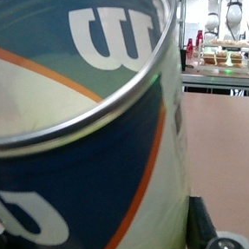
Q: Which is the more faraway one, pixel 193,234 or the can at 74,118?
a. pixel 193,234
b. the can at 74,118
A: a
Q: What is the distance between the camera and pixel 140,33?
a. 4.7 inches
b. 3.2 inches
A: a
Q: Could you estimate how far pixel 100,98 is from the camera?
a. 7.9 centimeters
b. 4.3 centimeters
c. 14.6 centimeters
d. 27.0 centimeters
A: c
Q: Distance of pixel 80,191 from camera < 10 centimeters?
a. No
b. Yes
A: b
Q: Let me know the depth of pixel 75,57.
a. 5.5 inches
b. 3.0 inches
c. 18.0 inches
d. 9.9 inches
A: a
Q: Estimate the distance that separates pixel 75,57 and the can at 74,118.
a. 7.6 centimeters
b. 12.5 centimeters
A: a
